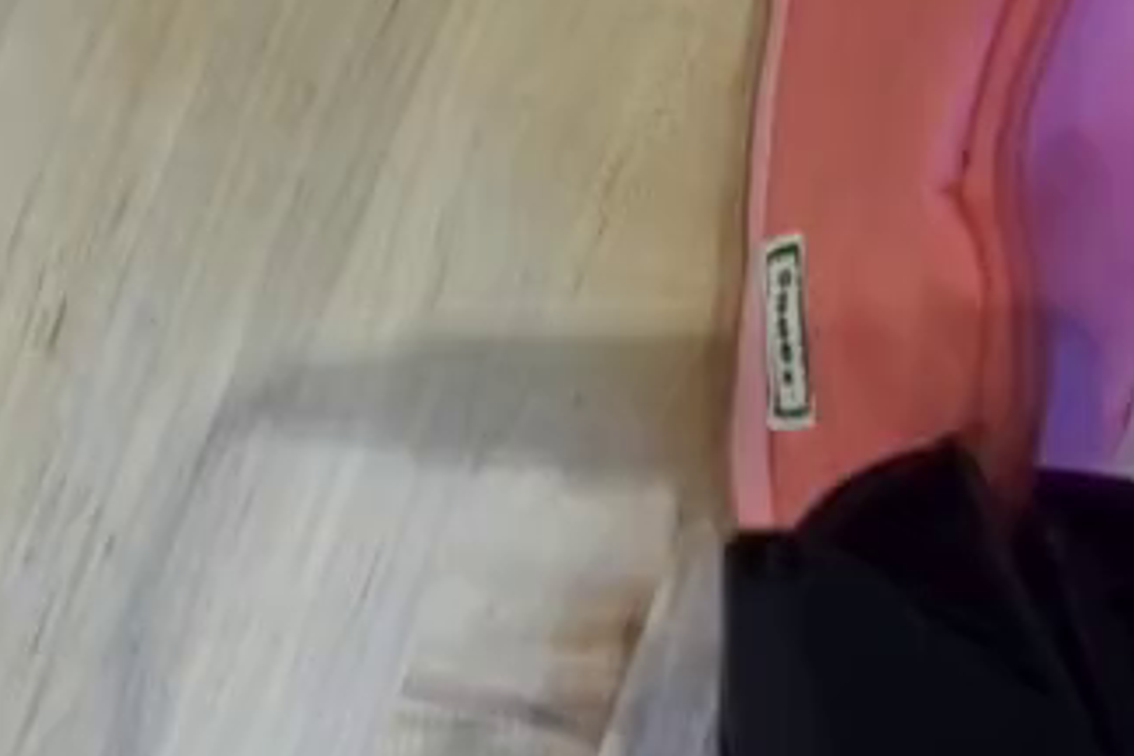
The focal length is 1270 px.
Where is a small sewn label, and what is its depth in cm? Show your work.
Location: (785, 250)
Opposite edges: (780, 236), (792, 428)
Size in the image = sqrt((792 - 780)^2 + (428 - 236)^2) = 192 px
Real size ≈ 3.7 cm
Depth = focal length * real size / size in the image = 1270 * 3.7 / 192 = 24.5 cm
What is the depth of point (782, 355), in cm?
24.4
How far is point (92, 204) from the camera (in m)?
0.29
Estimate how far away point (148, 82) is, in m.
0.29
